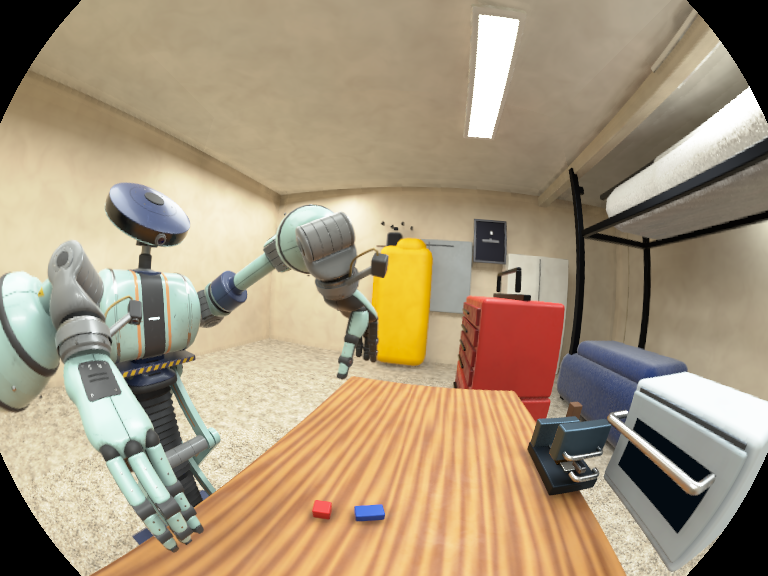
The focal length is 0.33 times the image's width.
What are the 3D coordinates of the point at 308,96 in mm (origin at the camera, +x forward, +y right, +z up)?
(1930, -755, 1915)

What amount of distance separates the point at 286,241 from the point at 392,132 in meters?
2.89

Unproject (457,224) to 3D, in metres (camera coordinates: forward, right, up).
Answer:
(4.122, 1.267, 1.095)

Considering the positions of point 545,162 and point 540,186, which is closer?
point 545,162

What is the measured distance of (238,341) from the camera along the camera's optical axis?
3.98m

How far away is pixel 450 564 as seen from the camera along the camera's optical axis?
0.641 ft

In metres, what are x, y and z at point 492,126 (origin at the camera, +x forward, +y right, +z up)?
(2.063, 1.122, 1.670)

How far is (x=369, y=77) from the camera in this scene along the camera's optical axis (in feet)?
5.54

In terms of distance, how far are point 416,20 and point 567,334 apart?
15.943 feet

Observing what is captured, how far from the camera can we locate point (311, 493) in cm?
34.9

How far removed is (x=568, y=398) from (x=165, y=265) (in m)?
5.24

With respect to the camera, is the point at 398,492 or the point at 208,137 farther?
the point at 208,137

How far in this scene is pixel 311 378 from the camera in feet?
9.97

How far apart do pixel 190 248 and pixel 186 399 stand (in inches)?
132.60

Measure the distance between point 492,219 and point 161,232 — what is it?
4.44 m

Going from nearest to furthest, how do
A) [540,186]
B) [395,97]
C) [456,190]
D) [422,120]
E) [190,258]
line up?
[395,97] < [422,120] < [190,258] < [540,186] < [456,190]

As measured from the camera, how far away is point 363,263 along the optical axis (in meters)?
4.48

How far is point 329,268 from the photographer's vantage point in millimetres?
327

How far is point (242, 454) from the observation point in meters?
1.31

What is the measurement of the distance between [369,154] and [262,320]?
371.2 centimetres

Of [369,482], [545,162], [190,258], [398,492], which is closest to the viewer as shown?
[398,492]

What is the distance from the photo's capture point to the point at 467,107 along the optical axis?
6.117 feet

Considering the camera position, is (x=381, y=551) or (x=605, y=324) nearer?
(x=381, y=551)
